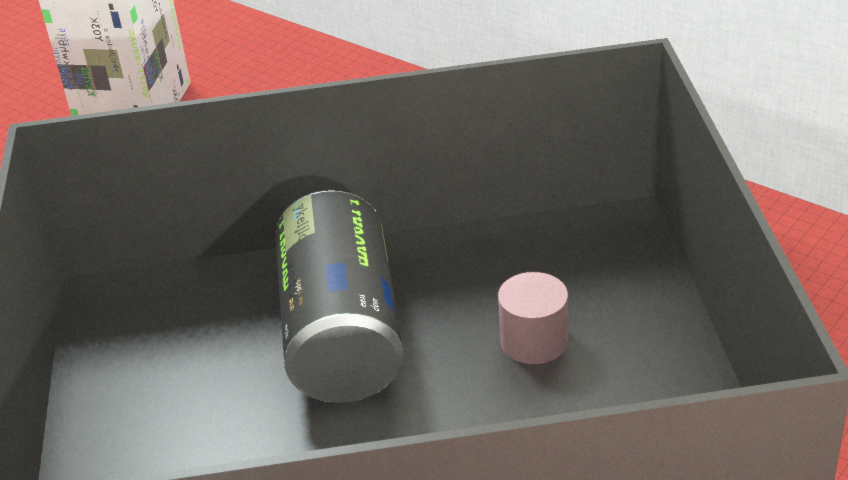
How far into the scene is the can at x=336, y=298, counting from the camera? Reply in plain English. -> Looks like 73.1 cm.
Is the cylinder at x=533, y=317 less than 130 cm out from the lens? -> Yes
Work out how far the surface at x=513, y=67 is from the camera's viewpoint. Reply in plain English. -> I'd say 81.3 cm.
